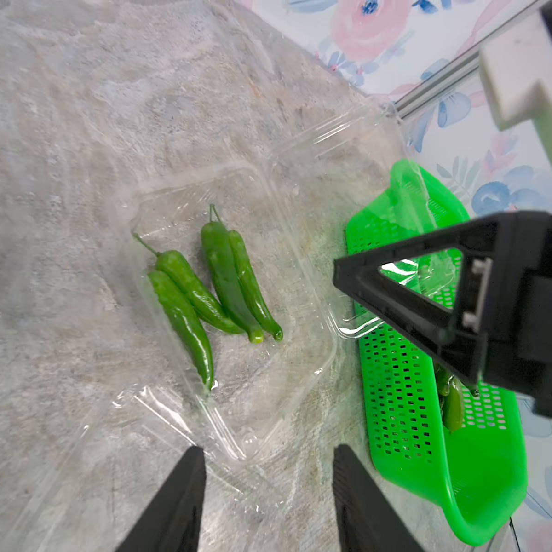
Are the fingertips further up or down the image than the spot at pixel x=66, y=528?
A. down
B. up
B. up
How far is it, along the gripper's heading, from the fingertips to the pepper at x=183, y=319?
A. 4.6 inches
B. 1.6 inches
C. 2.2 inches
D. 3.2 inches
A. 4.6 inches
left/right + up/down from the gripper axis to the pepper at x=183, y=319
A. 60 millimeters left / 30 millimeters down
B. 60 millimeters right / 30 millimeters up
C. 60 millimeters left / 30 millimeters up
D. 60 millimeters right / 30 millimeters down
A. 60 millimeters left / 30 millimeters down
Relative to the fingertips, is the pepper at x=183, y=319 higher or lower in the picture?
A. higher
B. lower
A. higher
